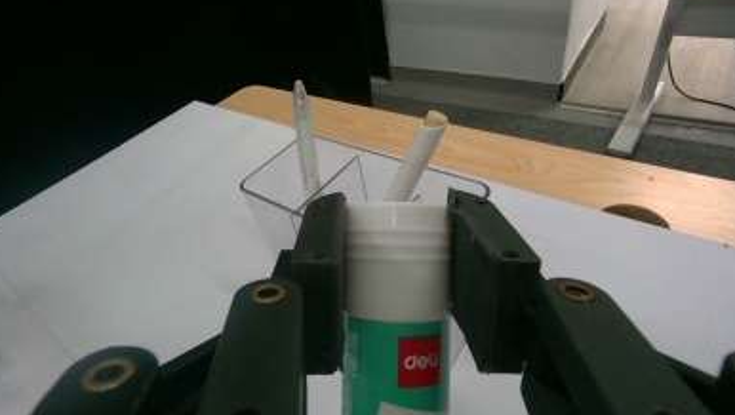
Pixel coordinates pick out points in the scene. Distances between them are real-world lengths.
Point <219, 278> and point <576, 261> sit about 0.26 m from each other.
The camera's distance to point <480, 67> is greater than its distance to point <219, 278> by 1.35 m.
Relative to the camera, point <398, 88> sits at a depth of 1.87 m.
By my estimate, point <720, 69> is 1.57 m from the camera.
Of point <372, 50> and point <576, 261>, nearest the camera position is point <576, 261>.
